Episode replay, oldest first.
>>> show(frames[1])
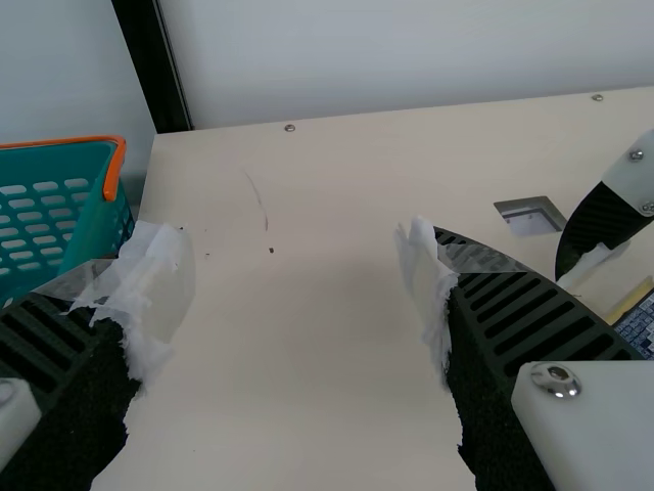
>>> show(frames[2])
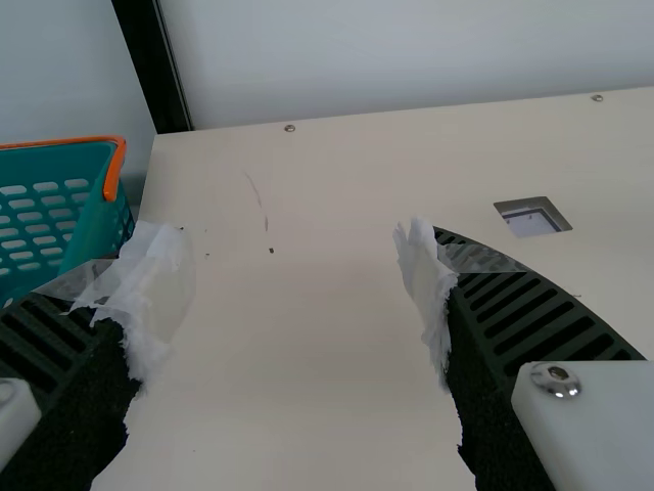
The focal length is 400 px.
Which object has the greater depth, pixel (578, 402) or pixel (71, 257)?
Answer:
pixel (71, 257)
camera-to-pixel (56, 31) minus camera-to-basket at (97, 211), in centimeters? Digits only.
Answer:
12.2
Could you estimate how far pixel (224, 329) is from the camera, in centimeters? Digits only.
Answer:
31.7
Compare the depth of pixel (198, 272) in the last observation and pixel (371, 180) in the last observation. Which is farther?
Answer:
pixel (371, 180) in the last observation
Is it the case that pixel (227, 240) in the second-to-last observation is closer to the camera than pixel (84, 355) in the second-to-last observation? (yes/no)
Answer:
No
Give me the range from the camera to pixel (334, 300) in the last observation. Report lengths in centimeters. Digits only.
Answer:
33.7
